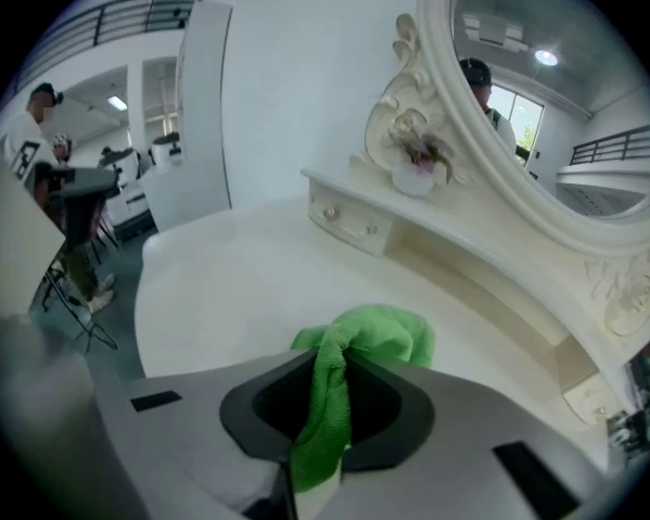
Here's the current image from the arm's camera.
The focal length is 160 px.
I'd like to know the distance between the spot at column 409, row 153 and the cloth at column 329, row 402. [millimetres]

About 278 millimetres, straight-line.

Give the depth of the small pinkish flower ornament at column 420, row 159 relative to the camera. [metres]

Its depth is about 0.173 metres.

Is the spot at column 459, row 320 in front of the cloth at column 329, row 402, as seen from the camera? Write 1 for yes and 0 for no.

0

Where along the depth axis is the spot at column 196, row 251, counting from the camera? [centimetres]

21.9 centimetres from the camera.

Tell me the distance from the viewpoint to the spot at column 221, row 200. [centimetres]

Roughly 115.6 centimetres from the viewpoint.

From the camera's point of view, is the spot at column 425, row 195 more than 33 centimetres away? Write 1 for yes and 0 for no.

0

